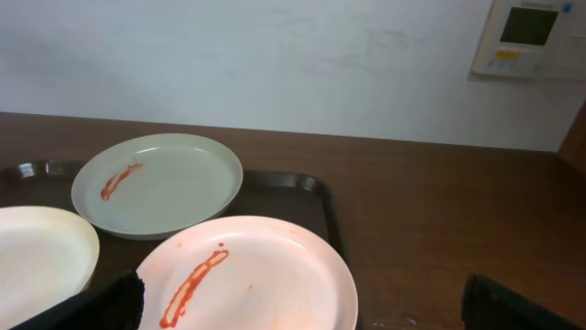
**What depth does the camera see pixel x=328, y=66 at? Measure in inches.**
Approx. 22.6 inches.

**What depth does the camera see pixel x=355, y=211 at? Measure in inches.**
Approx. 16.6 inches.

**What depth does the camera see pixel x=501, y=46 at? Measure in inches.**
Approx. 21.7 inches.

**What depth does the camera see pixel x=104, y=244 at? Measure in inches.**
Approx. 13.2 inches.

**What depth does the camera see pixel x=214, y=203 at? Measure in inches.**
Approx. 15.6 inches.

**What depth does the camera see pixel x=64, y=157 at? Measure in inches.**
Approx. 18.7 inches.

